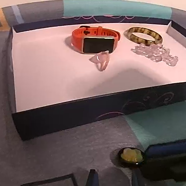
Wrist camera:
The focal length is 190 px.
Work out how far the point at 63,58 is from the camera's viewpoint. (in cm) ~23.4 centimetres
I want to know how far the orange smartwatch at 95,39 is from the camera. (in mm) ~233 millimetres
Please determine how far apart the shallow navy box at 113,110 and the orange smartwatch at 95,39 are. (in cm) ~11.3 centimetres
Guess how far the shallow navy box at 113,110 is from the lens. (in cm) ~16.0 centimetres
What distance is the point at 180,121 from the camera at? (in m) ~0.173 metres
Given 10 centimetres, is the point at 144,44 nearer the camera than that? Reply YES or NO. NO
